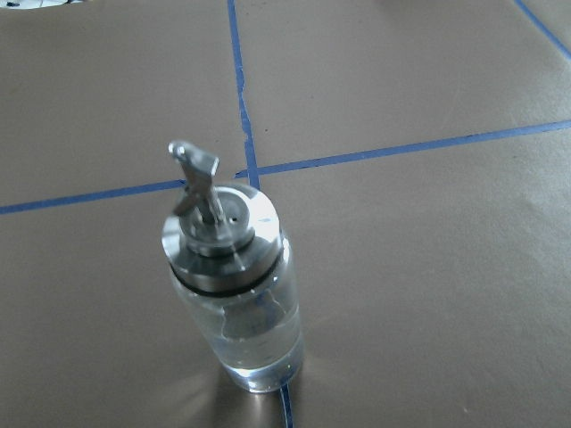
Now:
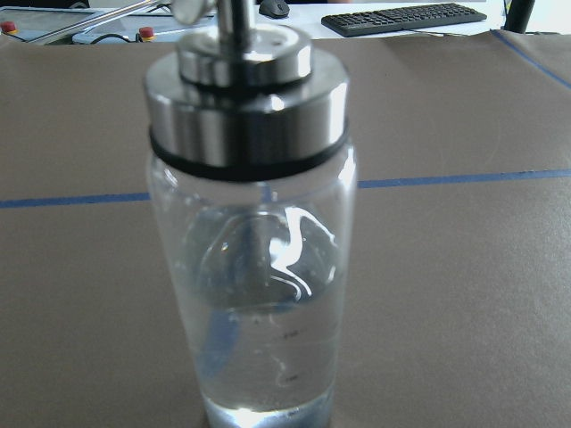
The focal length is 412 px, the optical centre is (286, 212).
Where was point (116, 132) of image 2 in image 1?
[118, 118]
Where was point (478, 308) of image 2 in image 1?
[411, 270]
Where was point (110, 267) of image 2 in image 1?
[140, 255]
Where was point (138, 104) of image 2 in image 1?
[131, 82]
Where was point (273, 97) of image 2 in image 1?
[235, 258]
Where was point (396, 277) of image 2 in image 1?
[354, 248]
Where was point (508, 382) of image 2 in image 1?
[423, 326]
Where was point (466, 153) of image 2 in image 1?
[424, 118]
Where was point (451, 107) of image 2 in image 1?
[417, 61]
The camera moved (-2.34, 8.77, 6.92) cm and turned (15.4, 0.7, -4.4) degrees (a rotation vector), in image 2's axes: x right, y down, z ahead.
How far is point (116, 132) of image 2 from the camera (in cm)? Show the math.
In image 1: (118, 118)
Lens distortion: small
Without the rotation = (118, 118) rotated by (-15.4, -0.7, 4.4) degrees = (120, 218)
Shift in y = 218 - 132 = 86 px
Pixels from centre = 218 - 212 = 6 px
Depth = (focal length × move down - pixels from centre × move ahead) / shift = (412 × 8.77 - 6 × 6.92) / 86 = (3613.24 - 41.52) / 86 = 3571.72 / 86 = 41.5 cm
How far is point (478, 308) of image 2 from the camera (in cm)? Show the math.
In image 1: (411, 270)
Lens distortion: small
Without the rotation = (411, 270) rotated by (-15.4, -0.7, 4.4) degrees = (406, 400)
Shift in y = 400 - 308 = 92 px
Pixels from centre = 400 - 212 = 188 px
Depth = (focal length × move down - pixels from centre × move ahead) / shift = (412 × 8.77 - 188 × 6.92) / 92 = (3613.24 - 1300.96) / 92 = 2312.28 / 92 = 25.1 cm
